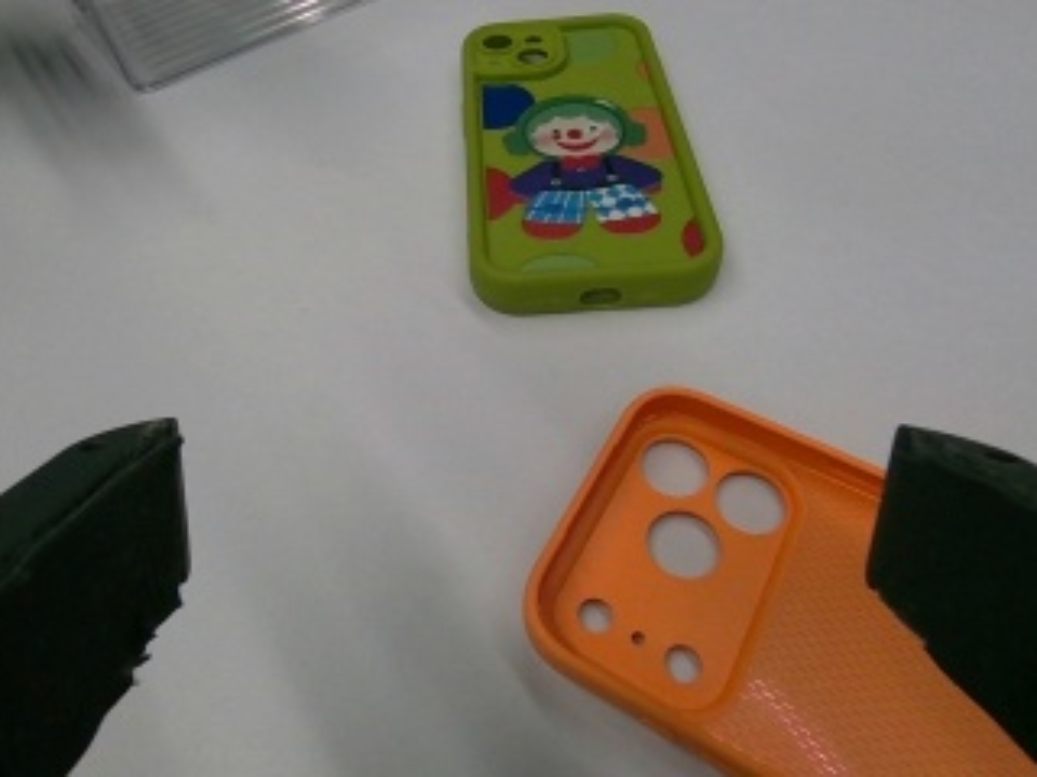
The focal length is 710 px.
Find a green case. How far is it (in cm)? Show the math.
Pixel: (591, 228)
Edge pixels: (467, 171), (690, 156)
Size in the image = √((690 - 467)² + (171 - 156)²) = 224 px
Physical size ≈ 7.3 cm
Distance = focal length × physical size / size in the image = 710 × 7.3 / 224 = 23.1 cm
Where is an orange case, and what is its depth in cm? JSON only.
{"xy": [811, 691], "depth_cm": 14.3}
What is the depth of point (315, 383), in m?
0.205
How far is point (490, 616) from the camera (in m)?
0.161
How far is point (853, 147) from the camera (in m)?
0.241
